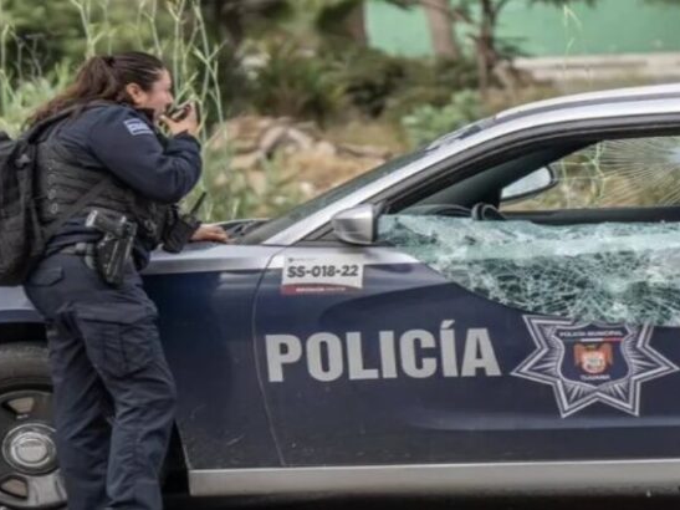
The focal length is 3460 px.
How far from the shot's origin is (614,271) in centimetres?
991

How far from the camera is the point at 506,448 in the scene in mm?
10066

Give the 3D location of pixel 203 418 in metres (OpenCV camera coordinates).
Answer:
(-0.41, 0.49, 10.30)

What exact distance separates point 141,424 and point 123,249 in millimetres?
541

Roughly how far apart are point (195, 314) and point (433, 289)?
0.74 m

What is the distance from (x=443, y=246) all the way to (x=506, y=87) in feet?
67.9

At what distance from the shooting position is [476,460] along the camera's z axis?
10.1 metres

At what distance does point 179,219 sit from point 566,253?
1.25 meters

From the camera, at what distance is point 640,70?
38.9 metres

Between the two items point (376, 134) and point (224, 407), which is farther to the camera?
point (376, 134)

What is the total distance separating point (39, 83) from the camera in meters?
17.8

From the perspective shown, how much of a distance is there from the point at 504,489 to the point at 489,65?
1907 centimetres

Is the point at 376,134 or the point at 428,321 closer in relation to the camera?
the point at 428,321

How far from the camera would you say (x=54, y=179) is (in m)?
9.92

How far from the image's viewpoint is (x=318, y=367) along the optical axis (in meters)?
10.1

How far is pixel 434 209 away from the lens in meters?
10.6

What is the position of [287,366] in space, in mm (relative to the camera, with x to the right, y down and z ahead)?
(-153, 325, 10127)

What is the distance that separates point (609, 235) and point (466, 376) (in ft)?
1.94

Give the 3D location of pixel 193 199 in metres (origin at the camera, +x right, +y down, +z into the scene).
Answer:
(-0.68, -0.26, 16.10)

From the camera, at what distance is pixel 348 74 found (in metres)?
31.6

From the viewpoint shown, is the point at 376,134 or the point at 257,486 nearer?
the point at 257,486
